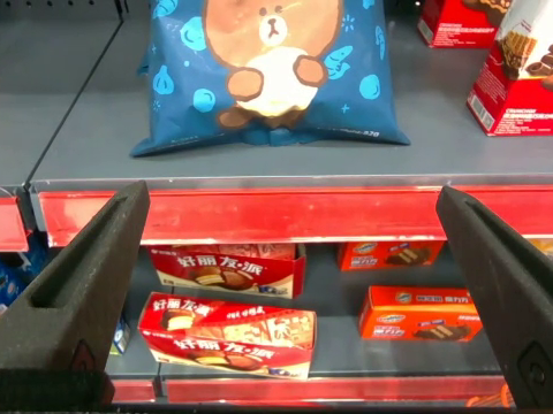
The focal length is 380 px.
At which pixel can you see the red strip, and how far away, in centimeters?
(282, 213), 26.9 centimeters

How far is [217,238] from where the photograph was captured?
275 millimetres

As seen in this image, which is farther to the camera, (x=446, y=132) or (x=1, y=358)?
(x=446, y=132)

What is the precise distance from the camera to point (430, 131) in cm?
30.1

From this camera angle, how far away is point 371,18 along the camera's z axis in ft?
0.80

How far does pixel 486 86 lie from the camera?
29.3cm

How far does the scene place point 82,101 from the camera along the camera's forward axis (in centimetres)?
32.9

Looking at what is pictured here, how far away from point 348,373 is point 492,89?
44.7 centimetres

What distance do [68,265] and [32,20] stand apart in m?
0.50

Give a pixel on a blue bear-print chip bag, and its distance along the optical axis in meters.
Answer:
(265,69), 0.234 meters

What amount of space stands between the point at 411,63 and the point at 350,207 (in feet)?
0.63

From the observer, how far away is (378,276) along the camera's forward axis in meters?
0.67

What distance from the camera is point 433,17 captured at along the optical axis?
1.259 feet

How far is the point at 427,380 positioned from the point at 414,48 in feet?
1.53

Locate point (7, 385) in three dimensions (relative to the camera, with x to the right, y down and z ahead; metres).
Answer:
(-0.042, 0.028, 0.057)

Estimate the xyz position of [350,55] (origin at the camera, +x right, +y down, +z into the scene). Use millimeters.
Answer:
(47, -97, 241)

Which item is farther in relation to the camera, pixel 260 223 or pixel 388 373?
pixel 388 373

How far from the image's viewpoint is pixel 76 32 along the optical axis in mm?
423
